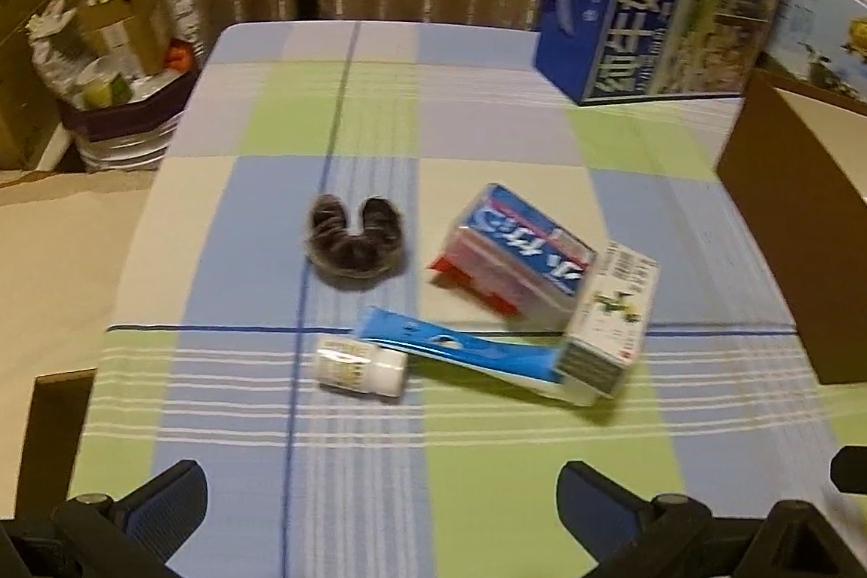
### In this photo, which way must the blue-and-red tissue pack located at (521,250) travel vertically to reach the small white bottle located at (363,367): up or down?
down

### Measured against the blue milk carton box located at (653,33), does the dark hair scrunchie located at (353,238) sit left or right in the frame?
left

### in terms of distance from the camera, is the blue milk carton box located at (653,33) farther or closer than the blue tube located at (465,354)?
farther

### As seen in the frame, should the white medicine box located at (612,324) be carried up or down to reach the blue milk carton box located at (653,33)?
up

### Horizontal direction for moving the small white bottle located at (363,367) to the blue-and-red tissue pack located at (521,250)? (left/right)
right

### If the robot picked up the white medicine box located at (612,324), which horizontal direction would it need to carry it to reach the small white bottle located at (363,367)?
left

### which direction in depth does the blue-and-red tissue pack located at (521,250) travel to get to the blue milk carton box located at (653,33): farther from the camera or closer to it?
farther

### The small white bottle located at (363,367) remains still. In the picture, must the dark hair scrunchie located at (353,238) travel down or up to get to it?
down

